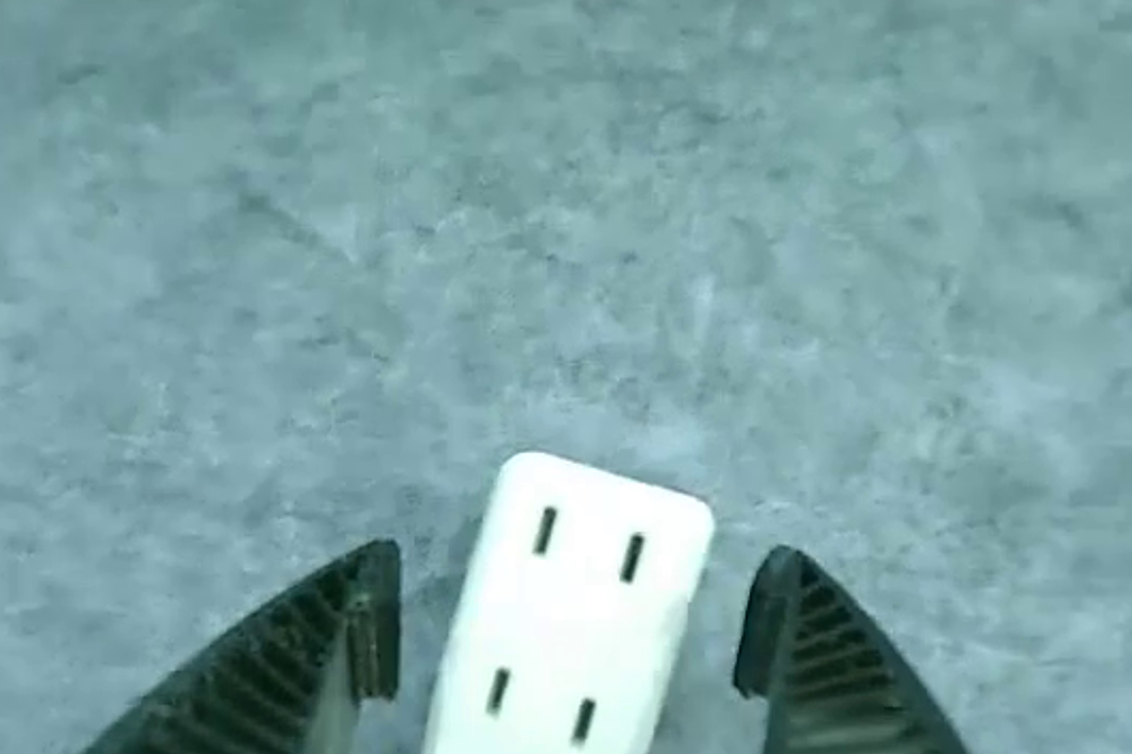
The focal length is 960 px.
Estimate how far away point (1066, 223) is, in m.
0.141
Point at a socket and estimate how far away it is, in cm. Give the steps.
Position in the image: (569, 633)
Endpoints: (446, 647), (659, 710)
Span in pixels = sqrt((659 - 446)**2 + (710 - 647)**2) = 222 px
Real span ~ 2.9 cm
Distance from the camera = focal length * real span / span in pixels = 960 * 2.9 / 222 = 12.5 cm
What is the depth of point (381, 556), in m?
0.118
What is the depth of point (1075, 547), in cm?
13.4
